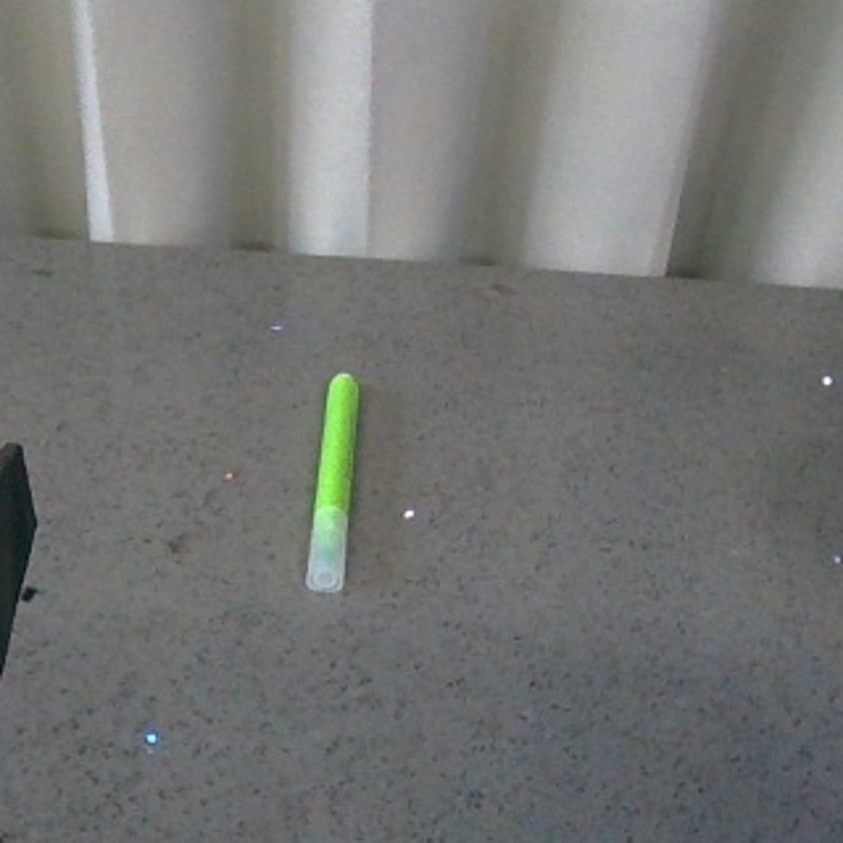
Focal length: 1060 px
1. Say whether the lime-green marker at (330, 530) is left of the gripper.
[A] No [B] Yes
[B] Yes
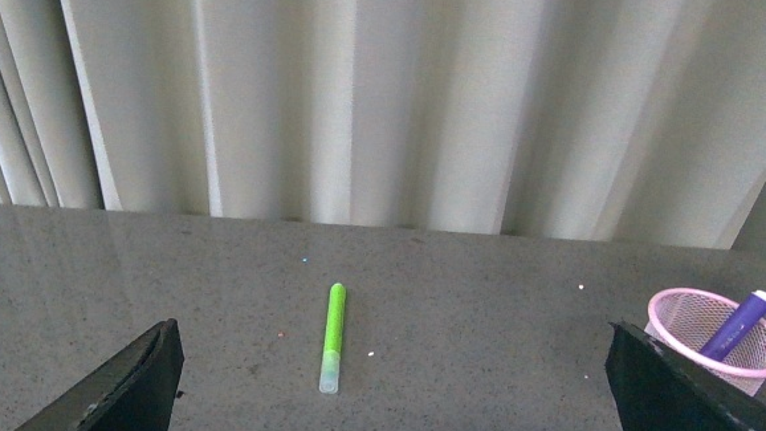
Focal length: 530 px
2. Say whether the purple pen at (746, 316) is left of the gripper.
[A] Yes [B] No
[B] No
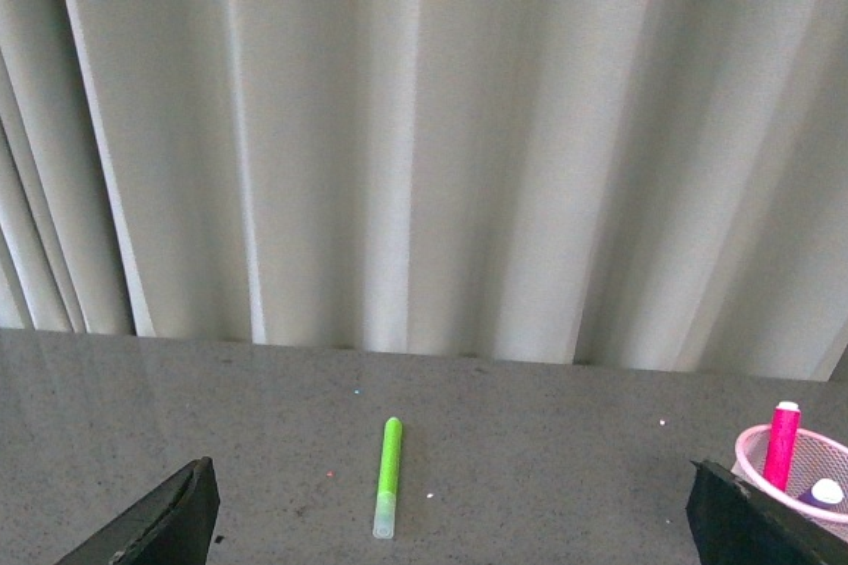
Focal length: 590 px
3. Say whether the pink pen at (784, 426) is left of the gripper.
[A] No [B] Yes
[A] No
